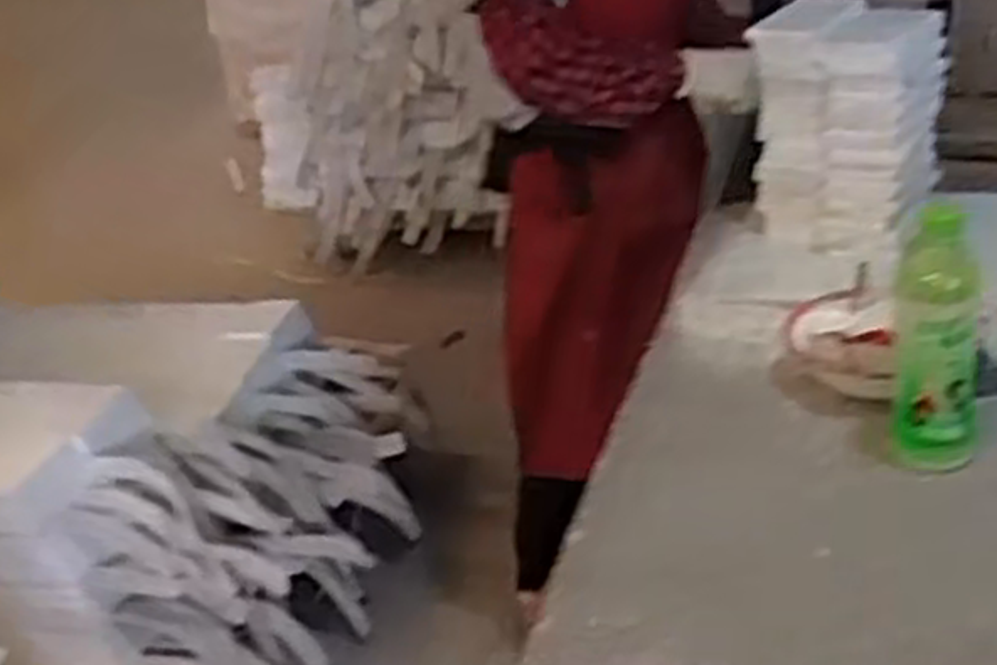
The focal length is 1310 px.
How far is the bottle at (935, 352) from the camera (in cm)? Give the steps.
Opposite edges: (938, 199), (933, 471)
Actual size ≈ 20.6 cm
Size in pixels = √((938 - 933)² + (471 - 199)²) = 272 px
Depth = focal length · actual size / size in pixels = 1310 · 20.6 / 272 = 99.2 cm
